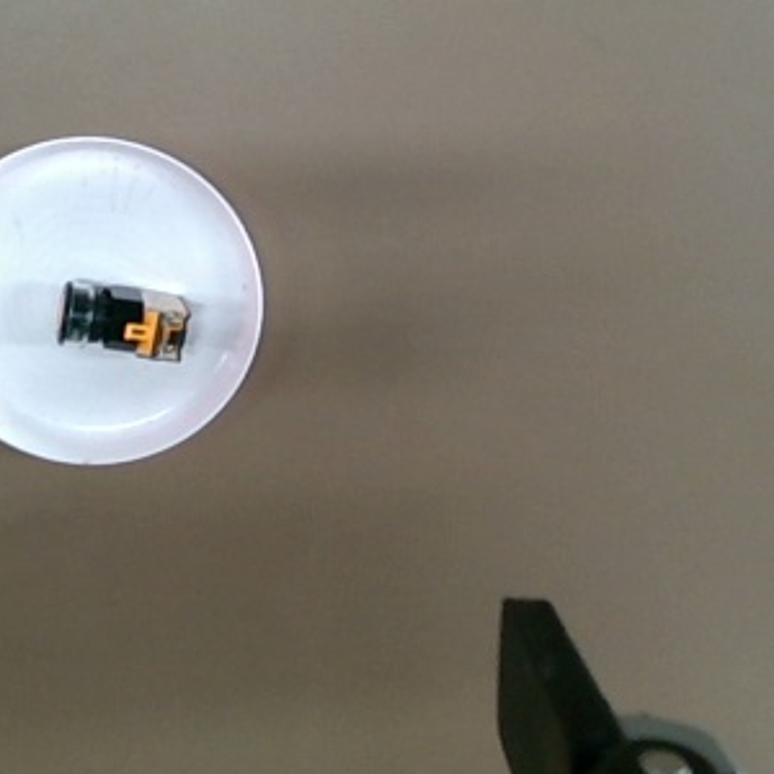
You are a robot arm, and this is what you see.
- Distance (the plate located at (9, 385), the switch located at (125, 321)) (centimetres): 9.0
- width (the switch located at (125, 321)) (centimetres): 3.3
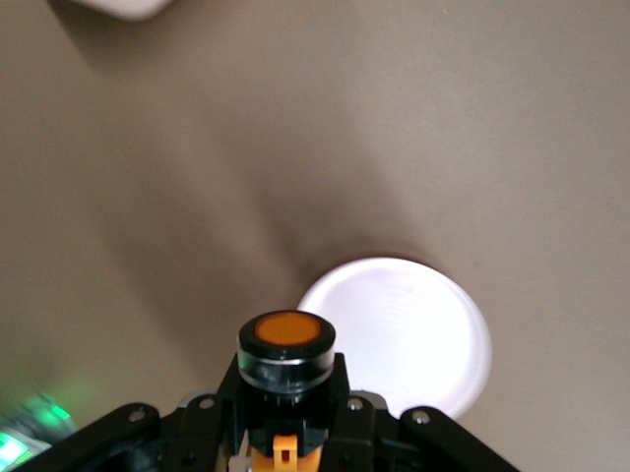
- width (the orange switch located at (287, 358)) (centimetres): 3.3
